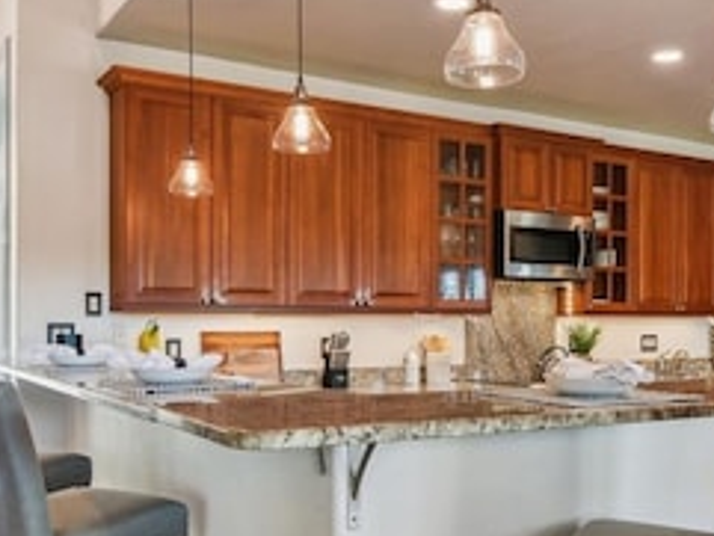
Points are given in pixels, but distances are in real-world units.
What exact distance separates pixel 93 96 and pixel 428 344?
233 cm

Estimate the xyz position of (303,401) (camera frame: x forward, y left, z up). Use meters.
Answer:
(2.22, 0.13, -0.34)

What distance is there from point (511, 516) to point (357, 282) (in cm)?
270

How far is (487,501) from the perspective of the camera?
2.01m

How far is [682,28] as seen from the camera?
3.95 meters

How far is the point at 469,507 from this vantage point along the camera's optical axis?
1.98m

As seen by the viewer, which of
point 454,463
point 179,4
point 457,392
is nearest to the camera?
point 454,463

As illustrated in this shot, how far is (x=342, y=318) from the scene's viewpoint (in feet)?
16.2

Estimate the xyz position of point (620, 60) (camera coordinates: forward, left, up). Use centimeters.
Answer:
(450, -139, 108)

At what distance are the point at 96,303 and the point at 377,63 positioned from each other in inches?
73.9

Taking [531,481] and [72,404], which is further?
[72,404]

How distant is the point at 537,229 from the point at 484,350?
0.83 m

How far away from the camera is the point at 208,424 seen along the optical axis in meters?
1.64

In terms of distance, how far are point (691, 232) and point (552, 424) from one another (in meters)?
4.77

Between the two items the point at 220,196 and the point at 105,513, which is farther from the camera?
the point at 220,196

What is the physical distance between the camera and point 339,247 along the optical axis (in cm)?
463

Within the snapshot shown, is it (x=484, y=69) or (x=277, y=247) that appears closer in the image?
(x=484, y=69)

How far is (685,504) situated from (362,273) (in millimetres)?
2575

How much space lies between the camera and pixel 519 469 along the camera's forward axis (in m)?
2.05

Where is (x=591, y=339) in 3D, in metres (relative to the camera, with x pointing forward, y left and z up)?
(5.31, -1.46, -0.44)

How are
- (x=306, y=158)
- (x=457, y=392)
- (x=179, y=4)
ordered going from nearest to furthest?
(x=457, y=392) → (x=179, y=4) → (x=306, y=158)

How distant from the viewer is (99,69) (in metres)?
4.22

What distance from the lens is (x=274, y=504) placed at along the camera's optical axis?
2088mm
